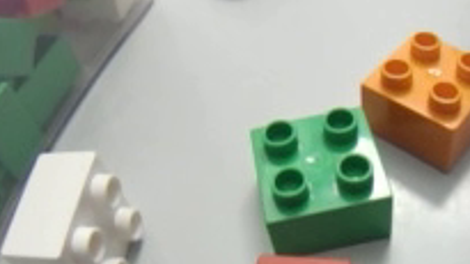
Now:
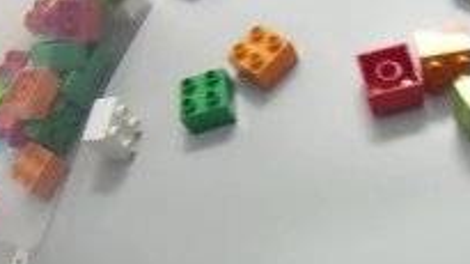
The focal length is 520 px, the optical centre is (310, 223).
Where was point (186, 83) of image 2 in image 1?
[278, 134]
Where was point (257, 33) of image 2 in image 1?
[429, 46]
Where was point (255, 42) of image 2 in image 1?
[426, 62]
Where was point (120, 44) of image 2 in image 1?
[93, 58]
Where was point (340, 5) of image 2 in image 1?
out of view
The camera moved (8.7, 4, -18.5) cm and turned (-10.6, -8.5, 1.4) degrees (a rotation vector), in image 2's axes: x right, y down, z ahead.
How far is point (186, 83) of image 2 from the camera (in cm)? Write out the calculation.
Same point in image 1: (278, 134)
Lens distortion: too large to triangulate
Estimated depth ≈ 31.5 cm
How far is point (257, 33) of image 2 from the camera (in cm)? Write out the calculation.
Same point in image 1: (429, 46)
Lens distortion: too large to triangulate
Estimated depth ≈ 31.7 cm
